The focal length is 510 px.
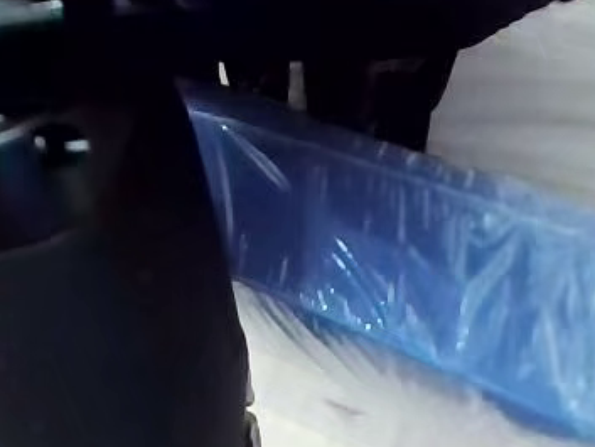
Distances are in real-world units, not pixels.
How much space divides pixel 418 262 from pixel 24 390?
0.060 m

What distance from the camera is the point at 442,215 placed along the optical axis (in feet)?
0.286

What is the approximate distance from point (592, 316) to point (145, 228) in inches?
2.73

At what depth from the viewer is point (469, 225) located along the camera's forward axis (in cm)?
8.7

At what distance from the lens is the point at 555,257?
8.4cm

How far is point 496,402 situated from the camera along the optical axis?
0.271 ft

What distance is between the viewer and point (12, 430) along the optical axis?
51mm

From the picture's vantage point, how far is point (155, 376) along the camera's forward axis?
0.057 metres

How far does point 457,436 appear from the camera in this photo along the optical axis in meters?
0.100

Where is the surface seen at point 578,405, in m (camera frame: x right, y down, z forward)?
(0.042, 0.027, 0.080)

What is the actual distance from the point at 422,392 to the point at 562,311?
2.9 centimetres

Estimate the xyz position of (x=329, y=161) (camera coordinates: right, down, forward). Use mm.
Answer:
(6, -11, 92)

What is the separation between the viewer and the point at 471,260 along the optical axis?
0.085 m

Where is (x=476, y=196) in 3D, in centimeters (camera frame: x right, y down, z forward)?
(3.1, -0.5, 8.9)

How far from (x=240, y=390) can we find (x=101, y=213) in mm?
38

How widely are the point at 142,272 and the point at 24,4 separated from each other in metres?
0.029

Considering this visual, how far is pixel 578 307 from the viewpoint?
0.268 ft
